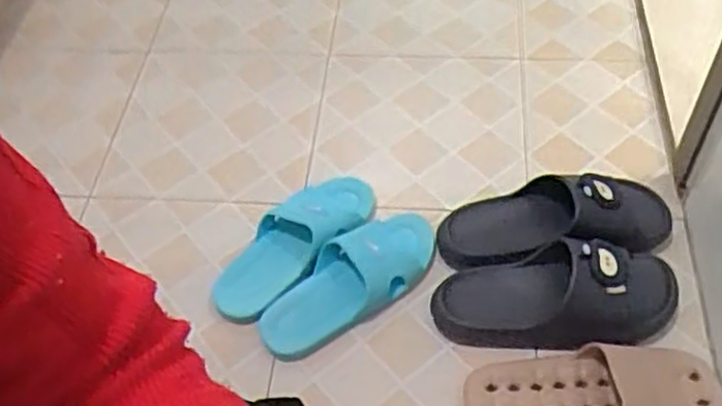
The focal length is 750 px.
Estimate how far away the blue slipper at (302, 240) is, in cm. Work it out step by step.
Edge pixels: (217, 310), (363, 181)
Real size across the view ≈ 24.6 cm
Apparent size = √((363 − 217)² + (310 − 181)²) = 195 px
Distance = focal length × real size ÷ apparent size = 750 × 24.6 ÷ 195 = 94.6 cm
